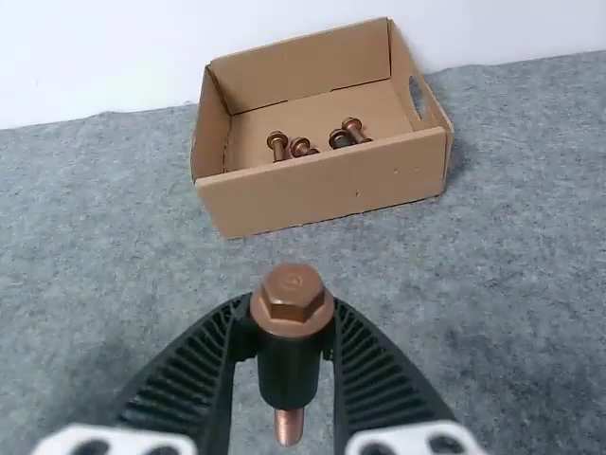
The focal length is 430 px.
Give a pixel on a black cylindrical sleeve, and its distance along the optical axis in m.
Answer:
(285,364), 0.121 m

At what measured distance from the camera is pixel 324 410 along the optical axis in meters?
0.26

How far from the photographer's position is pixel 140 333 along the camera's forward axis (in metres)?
0.32

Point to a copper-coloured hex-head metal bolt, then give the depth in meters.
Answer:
(294,300), 0.113 meters

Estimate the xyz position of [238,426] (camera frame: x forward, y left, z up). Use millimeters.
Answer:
(267, 46, -123)

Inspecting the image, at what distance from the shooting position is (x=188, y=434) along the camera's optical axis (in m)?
0.08

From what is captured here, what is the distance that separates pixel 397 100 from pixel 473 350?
0.27 meters

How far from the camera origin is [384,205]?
350 mm

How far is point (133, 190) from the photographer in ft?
1.41

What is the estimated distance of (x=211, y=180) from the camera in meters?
0.31

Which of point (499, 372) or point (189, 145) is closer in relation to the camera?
point (499, 372)

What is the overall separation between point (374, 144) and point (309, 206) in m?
0.07

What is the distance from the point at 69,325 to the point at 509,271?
1.094ft

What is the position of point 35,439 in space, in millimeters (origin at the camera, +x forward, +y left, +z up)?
(284, 186, -142)

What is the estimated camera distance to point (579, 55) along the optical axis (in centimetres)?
44.1

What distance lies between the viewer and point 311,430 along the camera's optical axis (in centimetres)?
25.7

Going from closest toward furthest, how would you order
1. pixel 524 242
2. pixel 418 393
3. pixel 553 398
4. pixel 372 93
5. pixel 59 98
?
pixel 418 393 < pixel 553 398 < pixel 524 242 < pixel 372 93 < pixel 59 98

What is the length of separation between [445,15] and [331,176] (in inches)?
9.26

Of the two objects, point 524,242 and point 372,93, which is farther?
point 372,93
